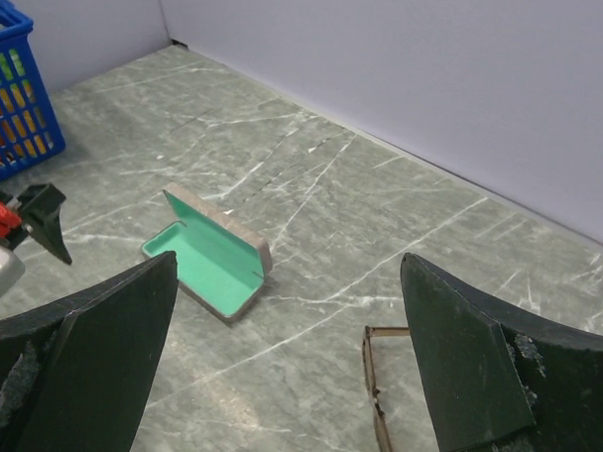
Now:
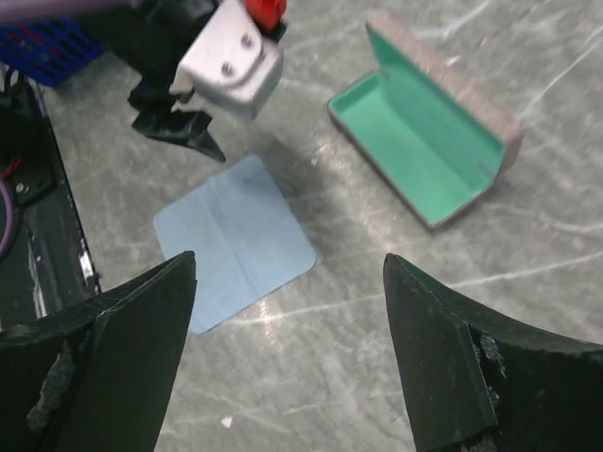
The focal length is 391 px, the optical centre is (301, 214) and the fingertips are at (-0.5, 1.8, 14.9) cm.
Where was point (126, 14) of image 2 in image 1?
out of view
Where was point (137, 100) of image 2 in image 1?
out of view
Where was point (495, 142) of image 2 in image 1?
[253, 250]
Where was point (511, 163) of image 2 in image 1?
[270, 265]
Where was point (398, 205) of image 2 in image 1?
[203, 311]
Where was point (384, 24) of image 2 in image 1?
[175, 190]
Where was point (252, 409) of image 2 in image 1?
out of view
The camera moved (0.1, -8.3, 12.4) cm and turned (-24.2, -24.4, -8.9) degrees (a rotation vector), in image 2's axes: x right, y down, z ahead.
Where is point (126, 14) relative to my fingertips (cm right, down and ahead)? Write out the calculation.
In image 1: out of view, so can't triangulate
Estimated depth: about 23.6 cm
Right of the camera: about -10.7 cm
Down from the camera: about -12.3 cm
From the fingertips = (right, down, depth) - fingertips = (-10.7, -12.3, 23.6) - (-0.5, 1.8, 14.9) = (-10.2, -14.1, 8.7) cm
Would the fingertips close on that exact spot? no
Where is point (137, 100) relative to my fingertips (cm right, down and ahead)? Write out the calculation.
In image 1: out of view, so can't triangulate
Estimated depth: about 29.5 cm
Right of the camera: about -12.5 cm
Down from the camera: about -8.7 cm
From the fingertips = (right, down, depth) - fingertips = (-12.5, -8.7, 29.5) - (-0.5, 1.8, 14.9) = (-12.0, -10.5, 14.6) cm
Would the fingertips close on that exact spot? no
